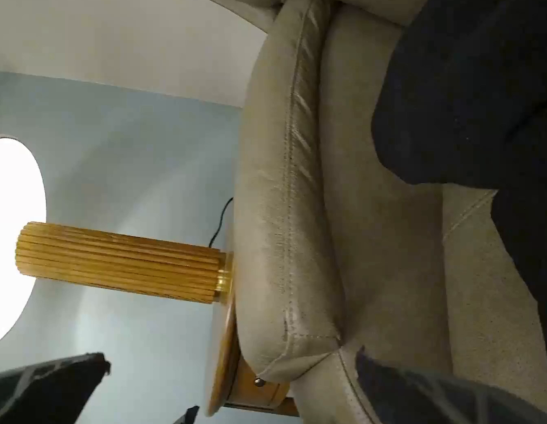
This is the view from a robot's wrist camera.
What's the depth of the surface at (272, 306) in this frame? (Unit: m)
~0.29 m
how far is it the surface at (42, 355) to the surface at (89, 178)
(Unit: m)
~0.59 m
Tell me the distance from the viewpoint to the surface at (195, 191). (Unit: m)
~1.33 m
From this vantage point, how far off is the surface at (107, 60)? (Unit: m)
~1.37 m
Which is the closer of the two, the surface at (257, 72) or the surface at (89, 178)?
The surface at (257, 72)
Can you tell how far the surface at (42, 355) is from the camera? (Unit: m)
~0.98 m
